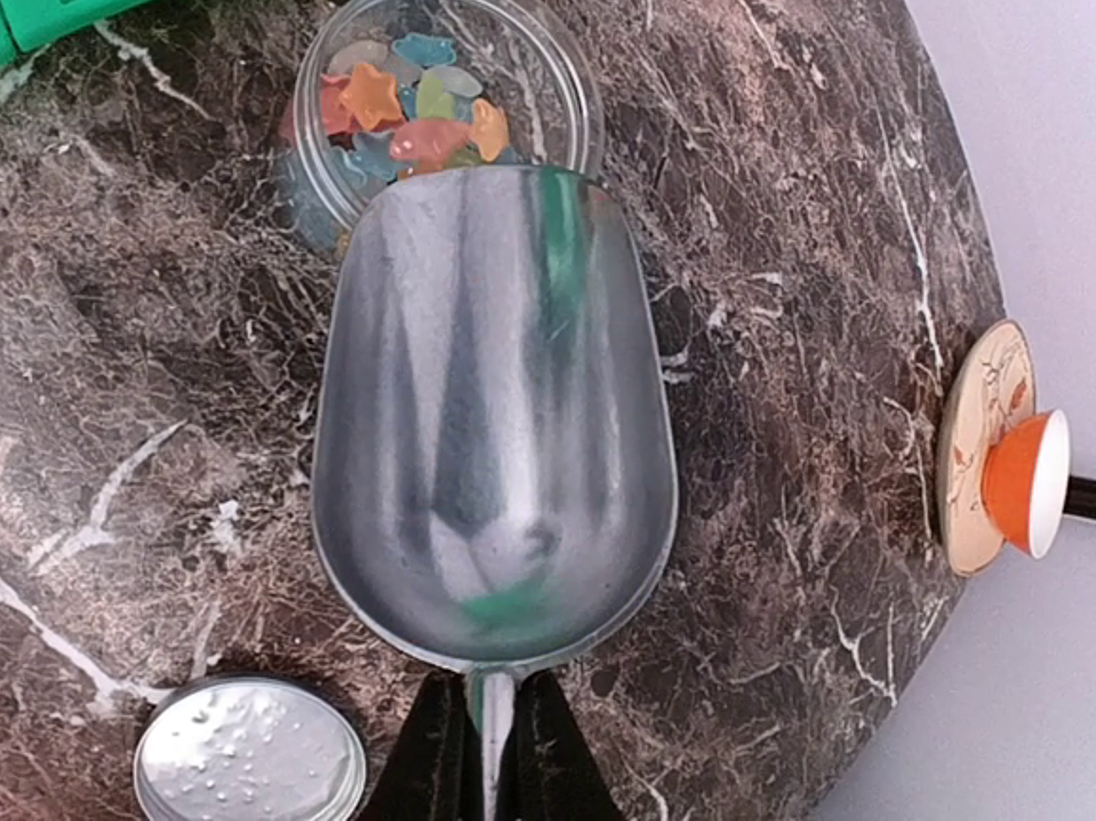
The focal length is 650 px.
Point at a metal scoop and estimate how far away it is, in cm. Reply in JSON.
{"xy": [496, 466], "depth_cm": 9.5}
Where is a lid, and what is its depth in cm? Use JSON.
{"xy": [245, 746], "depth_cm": 19.4}
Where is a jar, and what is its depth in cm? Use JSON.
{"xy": [527, 59], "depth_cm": 22.8}
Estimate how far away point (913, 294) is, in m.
0.36
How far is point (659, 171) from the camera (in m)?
0.26
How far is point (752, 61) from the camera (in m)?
0.28
